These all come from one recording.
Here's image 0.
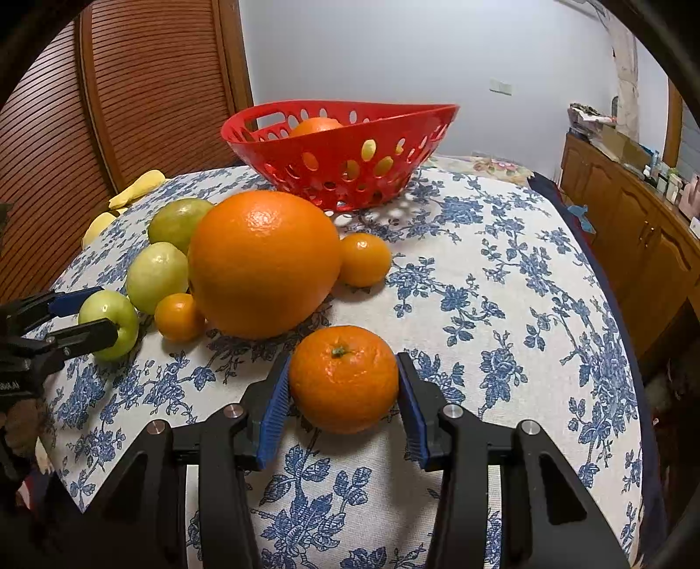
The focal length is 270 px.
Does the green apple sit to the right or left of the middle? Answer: left
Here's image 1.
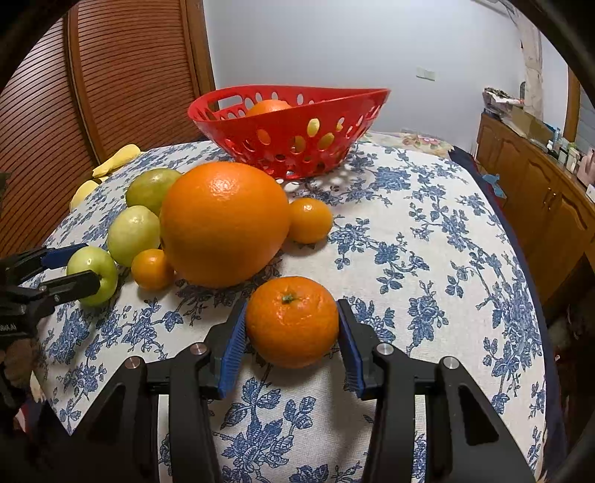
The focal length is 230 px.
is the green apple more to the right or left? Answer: left
